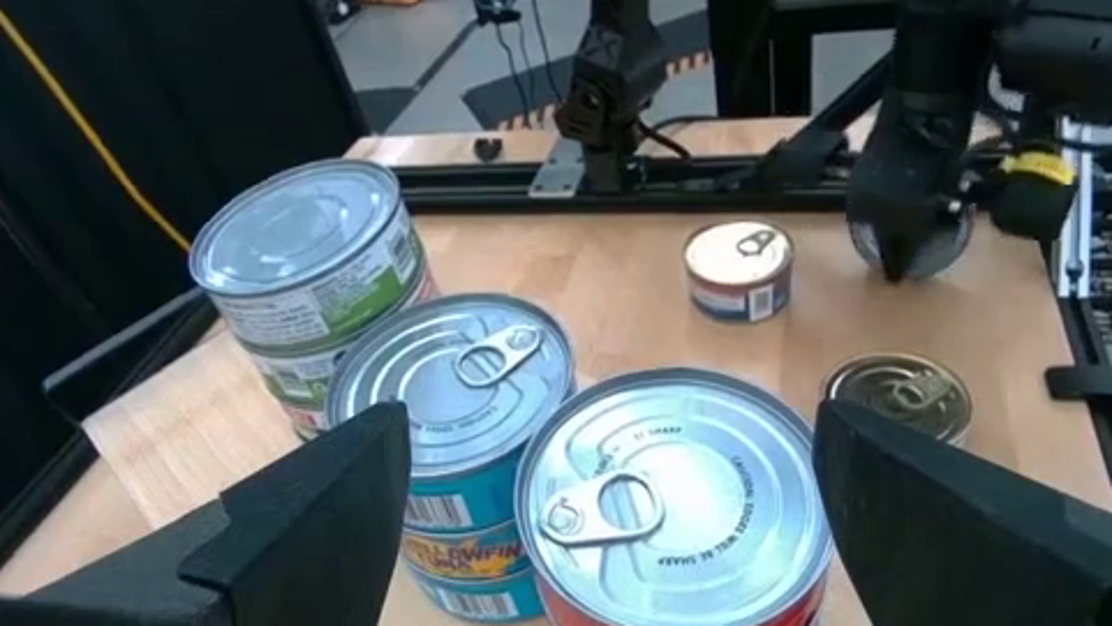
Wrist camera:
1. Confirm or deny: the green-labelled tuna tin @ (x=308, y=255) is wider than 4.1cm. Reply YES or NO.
YES.
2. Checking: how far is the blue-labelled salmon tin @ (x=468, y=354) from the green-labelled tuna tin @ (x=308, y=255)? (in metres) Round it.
0.07
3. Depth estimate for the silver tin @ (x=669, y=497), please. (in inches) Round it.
8
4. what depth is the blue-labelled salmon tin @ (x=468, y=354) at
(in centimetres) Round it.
27
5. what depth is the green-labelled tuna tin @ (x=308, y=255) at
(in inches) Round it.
11
